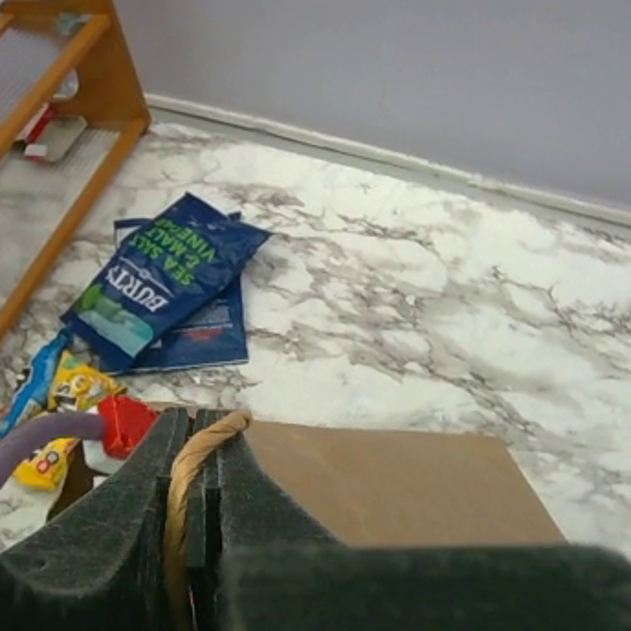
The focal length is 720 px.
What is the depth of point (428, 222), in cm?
70.5
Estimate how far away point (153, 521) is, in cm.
8.7
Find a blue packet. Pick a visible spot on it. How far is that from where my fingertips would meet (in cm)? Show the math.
Where the fingertips would meet: at (193, 420), depth ≈ 14.9 cm
Blue packet: at (180, 259), depth ≈ 67.9 cm
Ahead = object depth - fingertip depth = 67.9 - 14.9 = 53.0 cm
Right of the fingertips ≈ -3.7 cm
Down from the fingertips ≈ -8.6 cm
Distance = √(ahead² + right² + down²) = √(53.0² + (-3.7)² + (-8.6)²) = 53.8 cm
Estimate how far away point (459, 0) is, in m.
0.615
